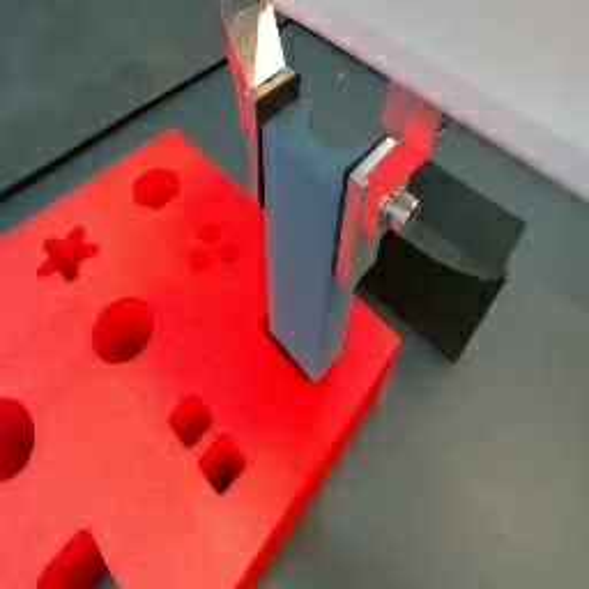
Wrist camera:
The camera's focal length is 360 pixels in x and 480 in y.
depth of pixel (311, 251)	5.3 in
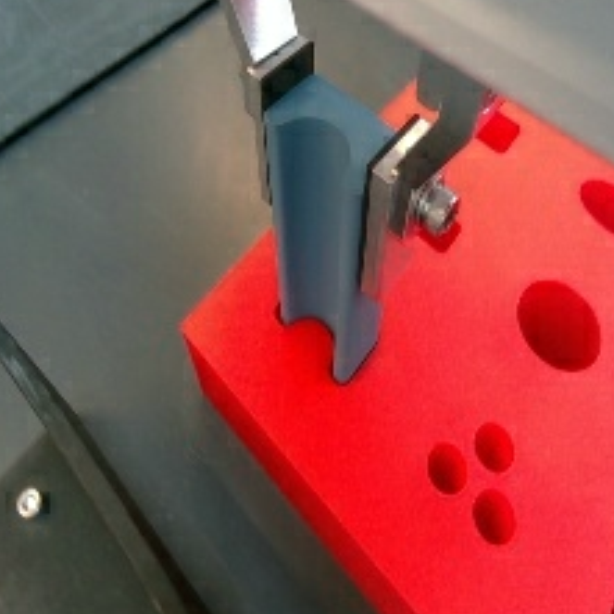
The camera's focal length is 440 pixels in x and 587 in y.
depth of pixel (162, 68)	13.5 in
